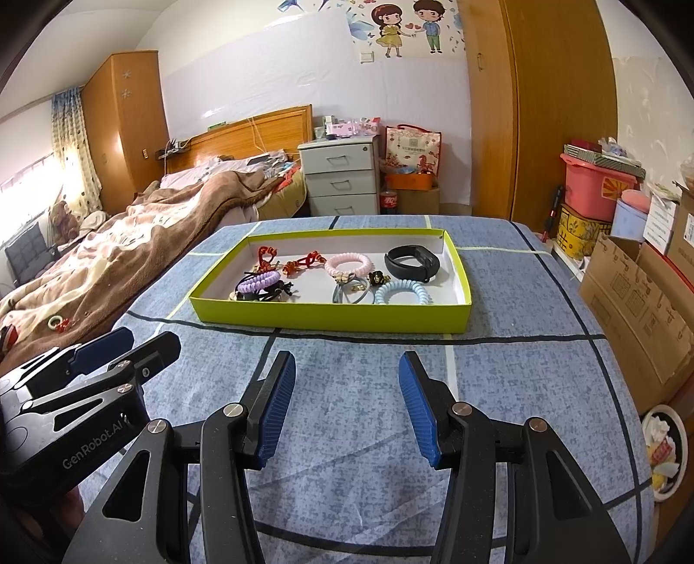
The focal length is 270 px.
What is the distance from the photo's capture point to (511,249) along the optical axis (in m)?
0.319

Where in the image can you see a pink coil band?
[349, 263]

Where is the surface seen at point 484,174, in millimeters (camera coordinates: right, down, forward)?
(758, -640, 1212)

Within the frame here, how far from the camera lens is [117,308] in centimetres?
44.0

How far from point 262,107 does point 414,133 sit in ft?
3.637

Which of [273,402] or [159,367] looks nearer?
[273,402]

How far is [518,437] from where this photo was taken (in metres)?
0.063

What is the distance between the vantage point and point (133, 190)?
156.4 centimetres

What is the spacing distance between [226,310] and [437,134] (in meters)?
1.596

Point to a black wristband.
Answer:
[412, 261]

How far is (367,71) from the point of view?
1290 mm

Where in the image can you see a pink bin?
(597, 187)

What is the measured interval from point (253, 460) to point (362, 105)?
6.155 ft

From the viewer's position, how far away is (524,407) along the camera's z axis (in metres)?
0.147

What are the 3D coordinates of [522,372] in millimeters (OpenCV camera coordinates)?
(140, 63, 171)

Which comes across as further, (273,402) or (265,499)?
(265,499)

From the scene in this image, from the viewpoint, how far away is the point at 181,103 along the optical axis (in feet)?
5.140

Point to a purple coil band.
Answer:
(258, 281)

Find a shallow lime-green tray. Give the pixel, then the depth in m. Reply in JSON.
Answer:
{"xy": [330, 319], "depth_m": 0.226}

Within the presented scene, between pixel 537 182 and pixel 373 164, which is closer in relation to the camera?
pixel 537 182

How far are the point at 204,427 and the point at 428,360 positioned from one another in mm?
172

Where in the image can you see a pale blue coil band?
(402, 293)

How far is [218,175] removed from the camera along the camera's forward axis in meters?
1.014
